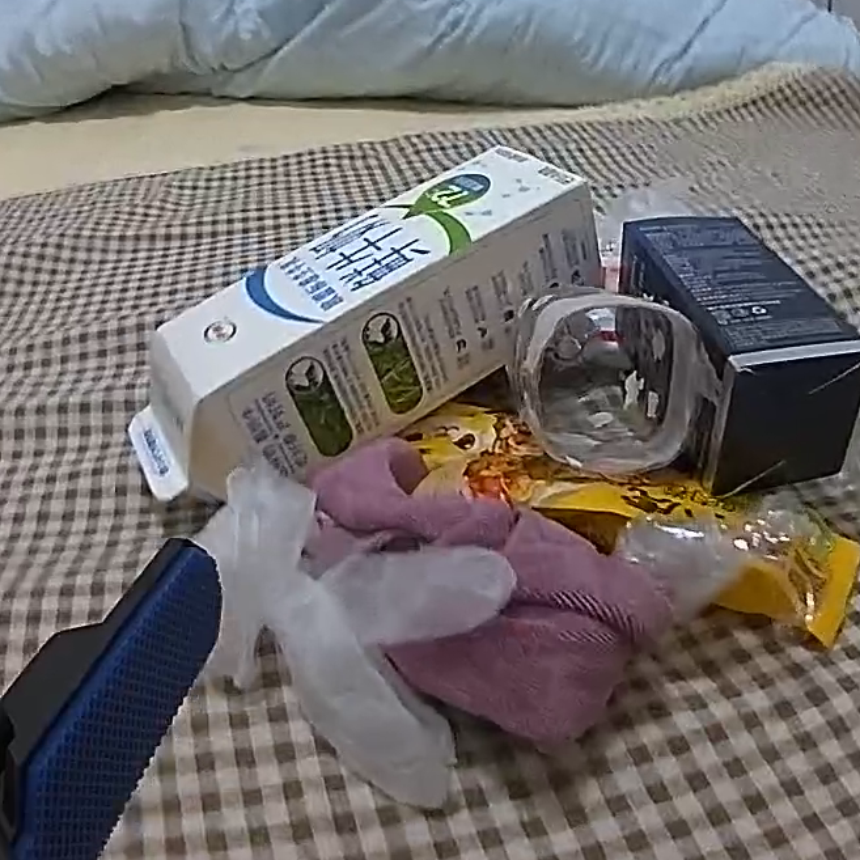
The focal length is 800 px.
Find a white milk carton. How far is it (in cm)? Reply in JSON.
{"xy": [367, 327], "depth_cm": 31.8}
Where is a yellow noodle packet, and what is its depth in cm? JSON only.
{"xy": [796, 575], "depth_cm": 26.4}
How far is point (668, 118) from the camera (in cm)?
87.0
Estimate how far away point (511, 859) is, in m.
0.185
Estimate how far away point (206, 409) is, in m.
0.284
